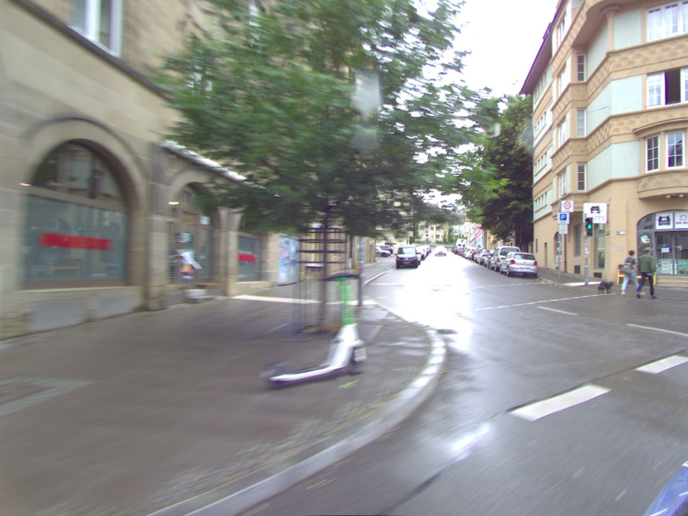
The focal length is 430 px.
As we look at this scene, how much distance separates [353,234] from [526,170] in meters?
40.6

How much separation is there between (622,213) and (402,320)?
1752cm

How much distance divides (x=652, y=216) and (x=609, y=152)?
13.8ft

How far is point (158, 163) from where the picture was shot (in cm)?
966

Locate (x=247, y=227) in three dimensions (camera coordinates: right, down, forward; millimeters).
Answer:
(-1844, -575, 8246)

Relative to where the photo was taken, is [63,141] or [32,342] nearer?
[32,342]

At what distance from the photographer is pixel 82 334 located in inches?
270

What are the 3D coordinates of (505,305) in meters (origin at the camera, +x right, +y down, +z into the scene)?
(4.57, 1.31, 12.04)

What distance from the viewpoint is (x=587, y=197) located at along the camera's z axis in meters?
24.5

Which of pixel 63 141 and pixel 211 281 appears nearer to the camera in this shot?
pixel 63 141

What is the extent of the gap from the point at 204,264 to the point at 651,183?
20350 mm

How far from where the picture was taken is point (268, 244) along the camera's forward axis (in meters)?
16.3

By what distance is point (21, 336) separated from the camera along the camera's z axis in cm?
659

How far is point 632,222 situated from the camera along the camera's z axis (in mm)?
20661

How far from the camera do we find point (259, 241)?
1626 cm

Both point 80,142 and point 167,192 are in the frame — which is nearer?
point 80,142

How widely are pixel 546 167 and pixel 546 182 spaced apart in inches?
47.5

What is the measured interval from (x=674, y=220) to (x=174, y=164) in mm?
21939

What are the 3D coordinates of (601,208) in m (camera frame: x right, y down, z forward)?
(13.11, -2.44, 21.41)

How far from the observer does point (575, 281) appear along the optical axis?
67.1 ft

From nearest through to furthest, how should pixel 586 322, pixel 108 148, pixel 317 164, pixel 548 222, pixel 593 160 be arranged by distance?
pixel 317 164, pixel 108 148, pixel 586 322, pixel 593 160, pixel 548 222

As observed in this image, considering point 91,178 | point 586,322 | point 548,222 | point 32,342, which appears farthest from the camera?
point 548,222

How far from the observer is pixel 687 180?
18812 millimetres
